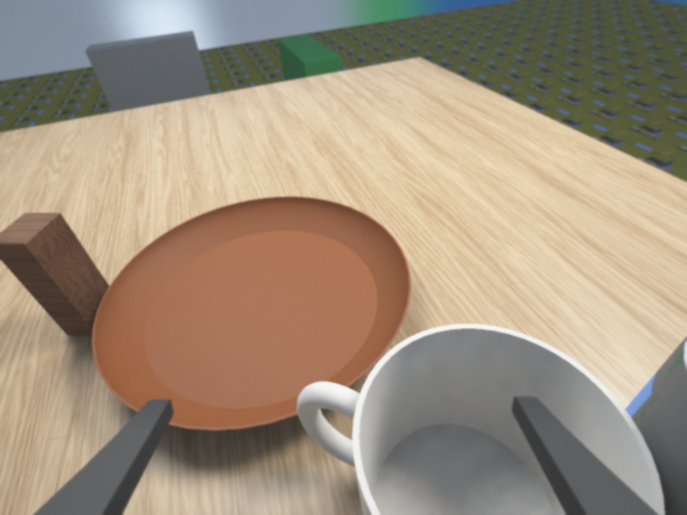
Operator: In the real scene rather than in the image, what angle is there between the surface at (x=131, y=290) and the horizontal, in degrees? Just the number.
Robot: 45
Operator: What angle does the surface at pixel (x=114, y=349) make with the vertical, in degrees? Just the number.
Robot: 45
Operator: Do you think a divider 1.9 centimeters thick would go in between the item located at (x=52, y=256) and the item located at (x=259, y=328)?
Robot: no
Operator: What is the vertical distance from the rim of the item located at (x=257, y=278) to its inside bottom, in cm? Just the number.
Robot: 2.2
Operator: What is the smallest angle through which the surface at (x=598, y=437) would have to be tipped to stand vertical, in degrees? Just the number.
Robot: 0
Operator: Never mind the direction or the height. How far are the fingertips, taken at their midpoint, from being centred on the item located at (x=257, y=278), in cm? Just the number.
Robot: 15.1
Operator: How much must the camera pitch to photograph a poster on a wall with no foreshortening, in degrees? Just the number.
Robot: 41
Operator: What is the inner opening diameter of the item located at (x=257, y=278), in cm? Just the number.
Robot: 20.5
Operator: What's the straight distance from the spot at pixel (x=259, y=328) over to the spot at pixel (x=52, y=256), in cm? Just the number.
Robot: 13.1
